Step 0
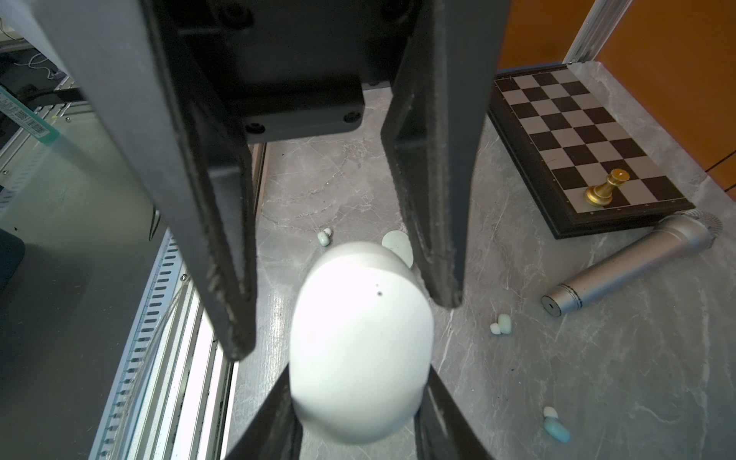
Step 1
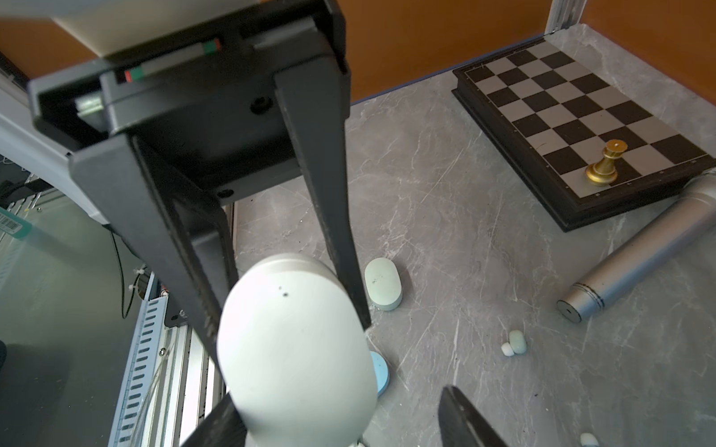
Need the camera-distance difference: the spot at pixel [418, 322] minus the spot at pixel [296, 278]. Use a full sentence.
In this image, the spot at pixel [418, 322] is behind the spot at pixel [296, 278] by roughly 10.6 inches.

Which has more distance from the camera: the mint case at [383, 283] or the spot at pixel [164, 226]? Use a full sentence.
In this photo, of the spot at pixel [164, 226] and the mint case at [383, 283], the more distant one is the mint case at [383, 283].

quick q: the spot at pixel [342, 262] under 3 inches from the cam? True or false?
false

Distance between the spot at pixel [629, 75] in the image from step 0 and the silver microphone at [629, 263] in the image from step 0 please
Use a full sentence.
The spot at pixel [629, 75] in the image from step 0 and the silver microphone at [629, 263] in the image from step 0 sit about 17.3 inches from each other.

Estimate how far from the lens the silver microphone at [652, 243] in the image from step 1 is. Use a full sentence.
The distance between the lens and the silver microphone at [652, 243] in the image from step 1 is 12.4 inches.

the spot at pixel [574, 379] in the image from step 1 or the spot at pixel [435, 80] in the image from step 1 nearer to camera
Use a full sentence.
In the comparison between the spot at pixel [574, 379] in the image from step 1 and the spot at pixel [435, 80] in the image from step 1, the closer to the camera is the spot at pixel [574, 379] in the image from step 1.

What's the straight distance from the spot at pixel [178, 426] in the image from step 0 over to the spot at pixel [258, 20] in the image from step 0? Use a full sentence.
From the spot at pixel [178, 426] in the image from step 0 to the spot at pixel [258, 20] in the image from step 0 it is 15.3 inches.

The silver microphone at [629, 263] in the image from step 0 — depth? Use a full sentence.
Measured from the camera, the silver microphone at [629, 263] in the image from step 0 is 12.0 inches away.

